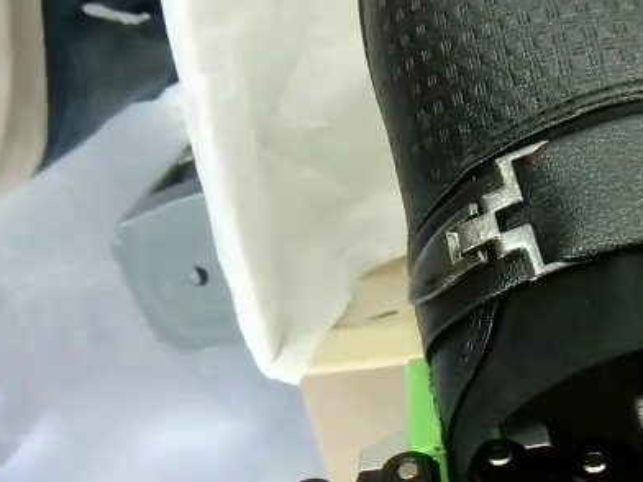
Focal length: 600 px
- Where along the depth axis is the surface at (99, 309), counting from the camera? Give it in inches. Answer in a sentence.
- It's about 59.3 inches away.
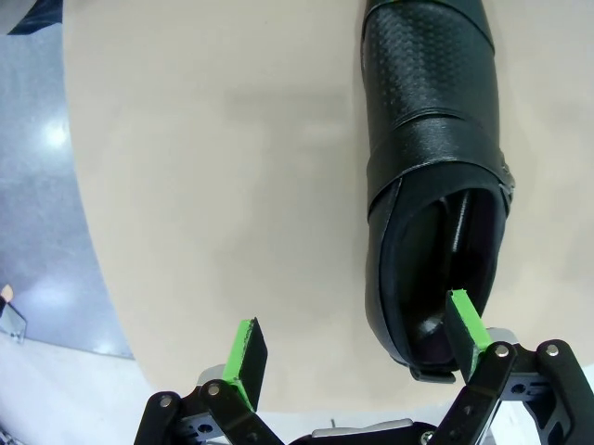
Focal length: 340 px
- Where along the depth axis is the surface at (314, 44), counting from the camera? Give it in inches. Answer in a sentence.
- It's about 7.7 inches away.
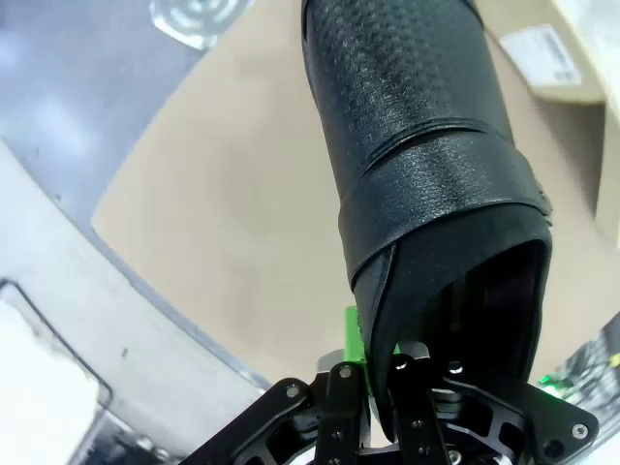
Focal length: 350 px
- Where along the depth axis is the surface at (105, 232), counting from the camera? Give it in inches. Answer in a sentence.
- It's about 14.2 inches away.
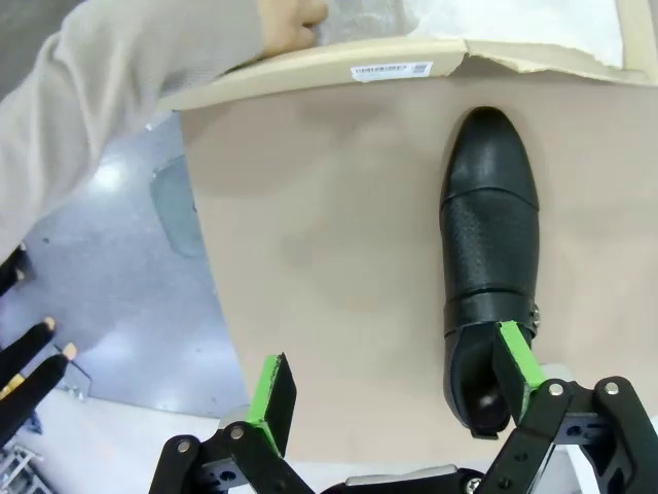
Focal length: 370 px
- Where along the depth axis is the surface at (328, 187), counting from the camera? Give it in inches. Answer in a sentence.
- It's about 12.9 inches away.
